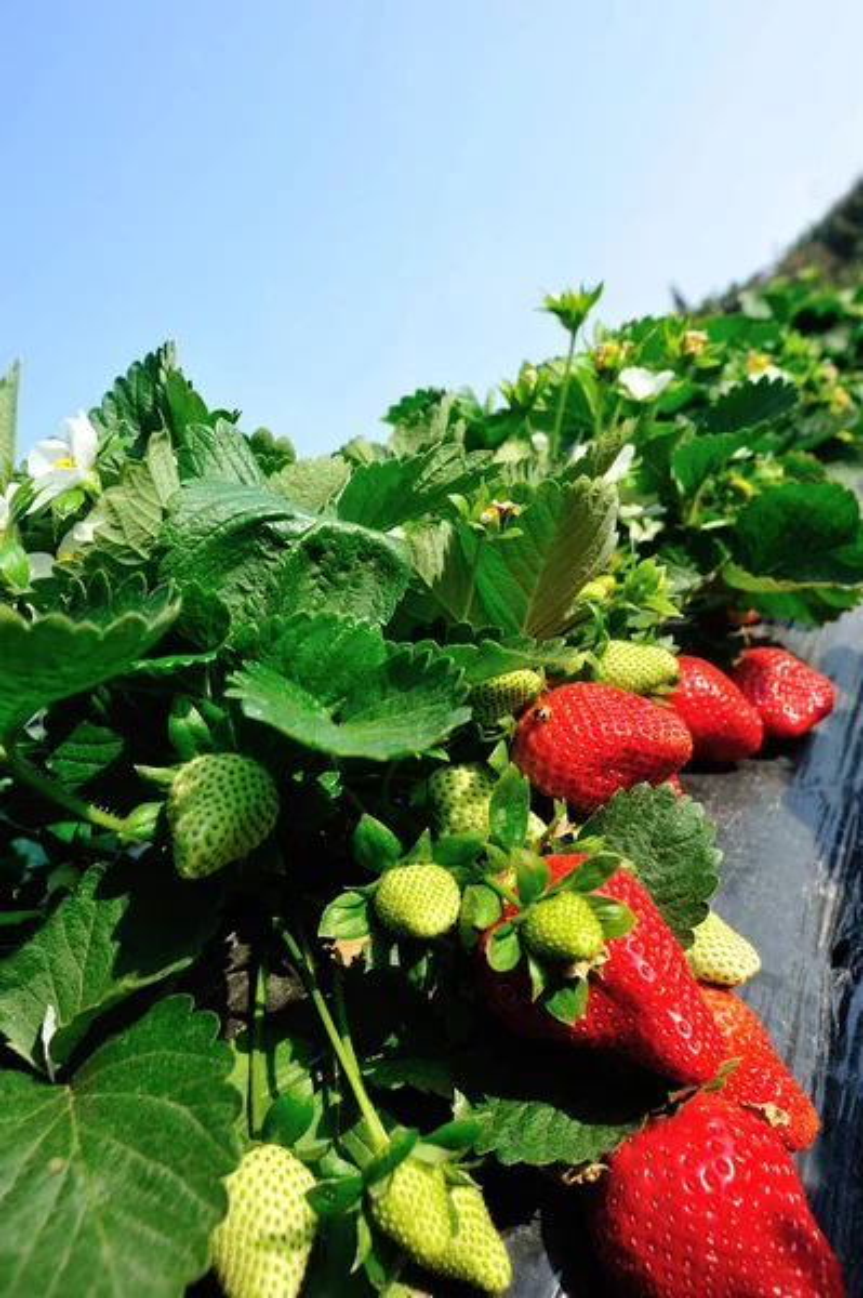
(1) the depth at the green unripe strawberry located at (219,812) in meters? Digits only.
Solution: 0.210
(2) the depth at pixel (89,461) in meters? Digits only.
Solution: 0.273
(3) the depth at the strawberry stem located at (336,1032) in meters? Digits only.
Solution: 0.231
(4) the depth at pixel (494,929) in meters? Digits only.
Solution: 0.230
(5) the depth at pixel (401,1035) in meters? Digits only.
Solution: 0.244
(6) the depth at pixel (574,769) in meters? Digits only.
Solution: 0.271
